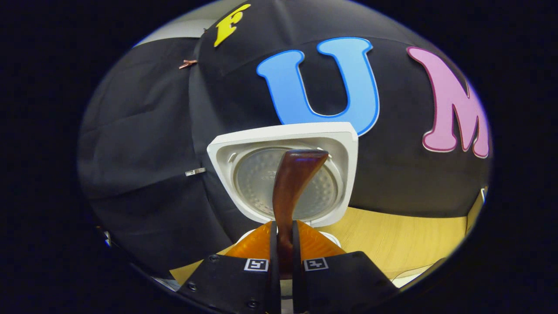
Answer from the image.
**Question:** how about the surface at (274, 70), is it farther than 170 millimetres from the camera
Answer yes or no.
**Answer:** Yes.

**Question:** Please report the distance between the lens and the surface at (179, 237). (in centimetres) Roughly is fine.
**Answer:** Estimated at 56 centimetres.

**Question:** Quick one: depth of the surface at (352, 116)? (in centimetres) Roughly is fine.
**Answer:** Approximately 28 centimetres.

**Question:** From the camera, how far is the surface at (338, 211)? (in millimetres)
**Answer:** Around 212 millimetres.

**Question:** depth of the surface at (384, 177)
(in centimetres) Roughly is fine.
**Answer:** 32 centimetres from the camera.

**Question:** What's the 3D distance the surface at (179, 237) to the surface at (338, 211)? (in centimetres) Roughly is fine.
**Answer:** Around 90 centimetres.

